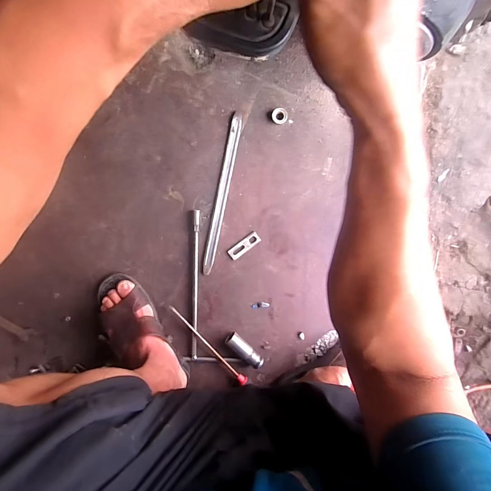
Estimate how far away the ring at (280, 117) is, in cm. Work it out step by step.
Endpoints: (270, 116), (288, 116)
True size ≈ 3.0 cm
Size in pixels = 288 - 270 = 18 px
Focal length ≈ 290 px
Distance from the camera = focal length × true size / size in pixels = 290 × 3.0 / 18 = 48.3 cm
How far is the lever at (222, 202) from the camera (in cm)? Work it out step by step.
Endpoints: (238, 113), (205, 275)
True size ≈ 29.6 cm
Size in pixels = √((238 - 205)² + (275 - 113)²) = 165 px
Distance from the camera = focal length × true size / size in pixels = 290 × 29.6 / 165 = 52.0 cm
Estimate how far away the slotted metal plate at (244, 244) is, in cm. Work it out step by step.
Endpoints: (229, 257), (258, 235)
True size ≈ 6.6 cm
Size in pixels = √((258 - 229)² + (257 - 235)²) = 36 px
Distance from the camera = focal length × true size / size in pixels = 290 × 6.6 / 36 = 53.2 cm
